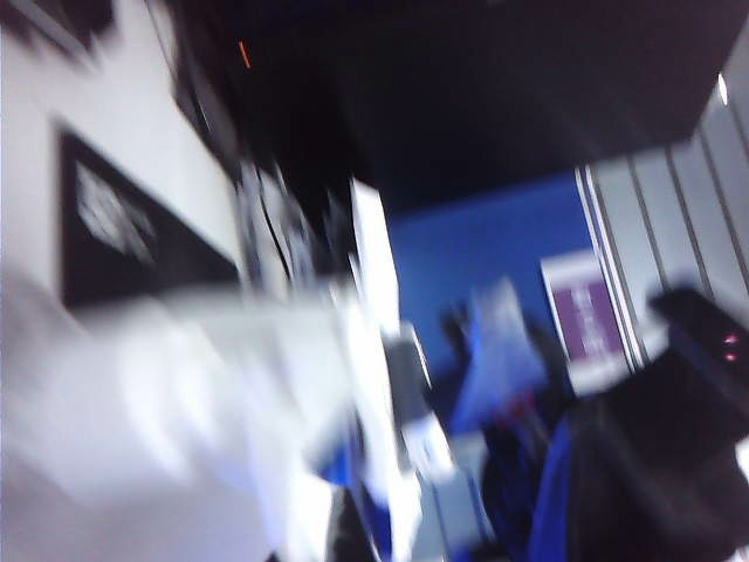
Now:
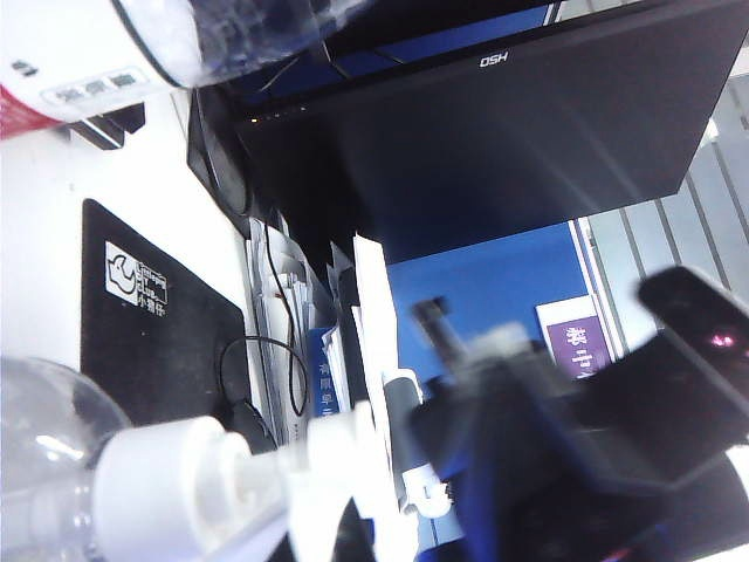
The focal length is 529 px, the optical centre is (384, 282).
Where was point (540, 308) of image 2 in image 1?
[543, 262]
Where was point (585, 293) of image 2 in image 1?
[590, 247]
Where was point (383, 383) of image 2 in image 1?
[382, 338]
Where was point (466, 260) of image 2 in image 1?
[468, 214]
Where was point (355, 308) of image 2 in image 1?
[351, 258]
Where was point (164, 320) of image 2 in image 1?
[150, 260]
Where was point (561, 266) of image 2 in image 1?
[565, 220]
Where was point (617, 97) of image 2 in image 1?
[626, 35]
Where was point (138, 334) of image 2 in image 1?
[121, 271]
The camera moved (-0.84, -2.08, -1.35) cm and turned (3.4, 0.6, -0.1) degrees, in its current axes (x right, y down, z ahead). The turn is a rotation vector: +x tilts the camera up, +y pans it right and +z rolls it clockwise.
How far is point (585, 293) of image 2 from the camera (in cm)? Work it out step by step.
In image 1: (590, 247)
Lens distortion: small
With the camera's turn undone = (590, 247) rotated by (-3.4, -0.6, 0.1) degrees = (583, 279)
Disparity in y = 279 - 293 = -14 px
Pixels from centre = 279 - 282 = -3 px
Depth = (focal length * move down - pixels from centre * move ahead) / disparity = (529 * (-2.08) - (-3) * (-1.35)) / (-14) = (-1100.32 - 4.05) / (-14) = -1104.37 / (-14) = 78.9 cm
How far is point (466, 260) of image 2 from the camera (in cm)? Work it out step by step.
In image 1: (468, 214)
Lens distortion: small
With the camera's turn undone = (468, 214) rotated by (-3.4, -0.6, 0.1) degrees = (462, 246)
Disparity in y = 246 - 260 = -14 px
Pixels from centre = 246 - 282 = -36 px
Depth = (focal length * move down - pixels from centre * move ahead) / disparity = (529 * (-2.08) - (-36) * (-1.35)) / (-14) = (-1100.32 - 48.6) / (-14) = -1148.92 / (-14) = 82.1 cm
